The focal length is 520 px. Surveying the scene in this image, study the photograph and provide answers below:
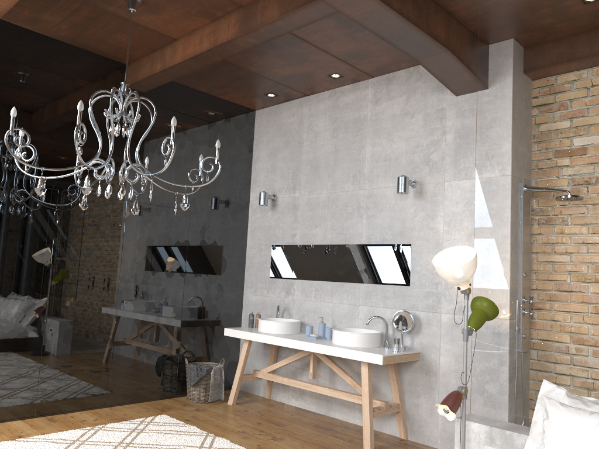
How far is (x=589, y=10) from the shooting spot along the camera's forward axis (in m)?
3.23

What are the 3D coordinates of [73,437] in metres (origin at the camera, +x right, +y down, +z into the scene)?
(-1.74, 1.64, 4.00)

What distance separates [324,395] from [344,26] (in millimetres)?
3439

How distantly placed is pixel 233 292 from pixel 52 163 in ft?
8.00

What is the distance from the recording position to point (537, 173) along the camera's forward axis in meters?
3.34

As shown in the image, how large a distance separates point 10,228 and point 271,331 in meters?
2.51

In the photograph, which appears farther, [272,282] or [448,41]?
[272,282]

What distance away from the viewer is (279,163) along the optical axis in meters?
6.01

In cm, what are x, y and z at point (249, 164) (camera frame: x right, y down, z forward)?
(-61, -73, 633)

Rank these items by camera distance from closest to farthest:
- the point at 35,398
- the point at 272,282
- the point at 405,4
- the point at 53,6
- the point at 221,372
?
the point at 405,4 → the point at 53,6 → the point at 35,398 → the point at 221,372 → the point at 272,282

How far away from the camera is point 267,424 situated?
4.68 meters

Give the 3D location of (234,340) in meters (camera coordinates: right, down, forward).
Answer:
(-0.76, 1.36, 6.08)

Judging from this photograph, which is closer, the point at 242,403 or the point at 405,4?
the point at 405,4

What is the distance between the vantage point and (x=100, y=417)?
4623 millimetres

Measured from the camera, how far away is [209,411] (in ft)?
16.4

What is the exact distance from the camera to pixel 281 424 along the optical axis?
185 inches

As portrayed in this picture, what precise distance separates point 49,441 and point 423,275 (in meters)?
3.25

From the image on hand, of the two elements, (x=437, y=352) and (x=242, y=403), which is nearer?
(x=437, y=352)

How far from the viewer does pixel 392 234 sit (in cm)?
481

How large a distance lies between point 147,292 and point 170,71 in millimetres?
2195

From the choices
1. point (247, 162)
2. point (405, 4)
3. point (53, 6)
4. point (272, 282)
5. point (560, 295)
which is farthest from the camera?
point (247, 162)

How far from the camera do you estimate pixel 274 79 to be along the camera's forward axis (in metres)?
5.37

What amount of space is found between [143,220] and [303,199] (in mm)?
1697
